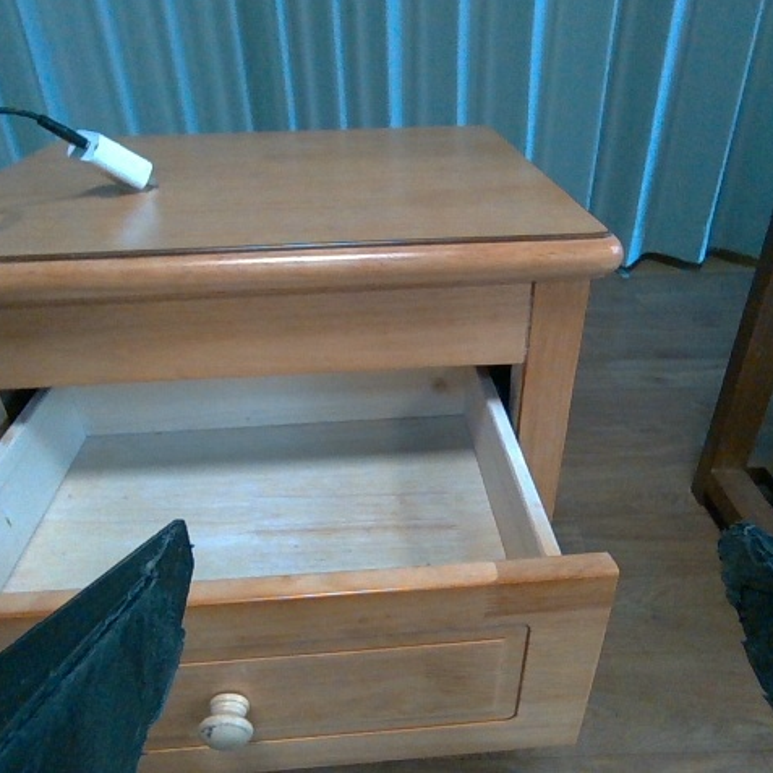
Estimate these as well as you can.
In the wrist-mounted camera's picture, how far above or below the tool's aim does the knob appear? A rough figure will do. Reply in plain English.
Nudge it 215 millimeters down.
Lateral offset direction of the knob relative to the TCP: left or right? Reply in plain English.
Left, judging by the image.
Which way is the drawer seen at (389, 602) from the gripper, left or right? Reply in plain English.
Left, I think.
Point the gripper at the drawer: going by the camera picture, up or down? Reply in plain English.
That's a move down.
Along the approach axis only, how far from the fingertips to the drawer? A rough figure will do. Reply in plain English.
Close to 125 millimeters.
